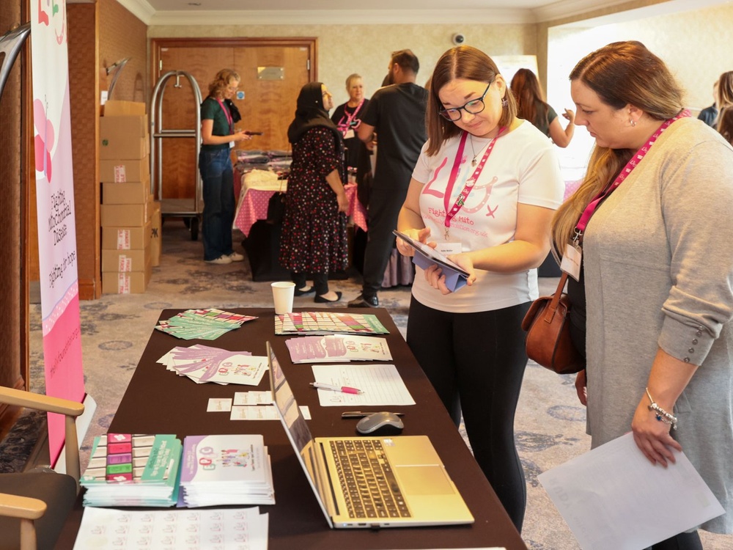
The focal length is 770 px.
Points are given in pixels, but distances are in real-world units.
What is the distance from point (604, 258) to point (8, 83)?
249 centimetres

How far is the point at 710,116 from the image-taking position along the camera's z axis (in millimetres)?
6133

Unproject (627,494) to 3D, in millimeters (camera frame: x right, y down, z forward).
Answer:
(487, 411, 1438)

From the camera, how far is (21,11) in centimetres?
294

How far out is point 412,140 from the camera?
471 cm

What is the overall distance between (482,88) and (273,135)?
7547mm

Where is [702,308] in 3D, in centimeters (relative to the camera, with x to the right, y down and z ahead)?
(56, 6, 129)

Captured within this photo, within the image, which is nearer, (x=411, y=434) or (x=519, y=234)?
(x=411, y=434)

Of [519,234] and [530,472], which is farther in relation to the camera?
[530,472]

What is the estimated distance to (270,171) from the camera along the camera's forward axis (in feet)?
21.2

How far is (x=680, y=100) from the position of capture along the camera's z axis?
144 centimetres

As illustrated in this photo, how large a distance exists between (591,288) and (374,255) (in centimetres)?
348

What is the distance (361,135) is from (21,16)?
7.31 ft

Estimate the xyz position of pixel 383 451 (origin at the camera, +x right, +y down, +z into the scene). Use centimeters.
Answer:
(3, 32, 138)

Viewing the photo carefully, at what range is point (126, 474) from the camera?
1.24 meters

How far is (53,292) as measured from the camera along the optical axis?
239 cm

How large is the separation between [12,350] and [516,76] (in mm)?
3128

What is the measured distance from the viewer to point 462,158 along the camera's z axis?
1950 mm

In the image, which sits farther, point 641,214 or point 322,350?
point 322,350

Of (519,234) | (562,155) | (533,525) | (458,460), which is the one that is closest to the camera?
(458,460)

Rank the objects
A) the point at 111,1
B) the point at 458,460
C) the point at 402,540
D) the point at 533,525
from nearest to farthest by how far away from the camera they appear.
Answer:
the point at 402,540 < the point at 458,460 < the point at 533,525 < the point at 111,1

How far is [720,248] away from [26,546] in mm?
1248

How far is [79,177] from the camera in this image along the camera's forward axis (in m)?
4.99
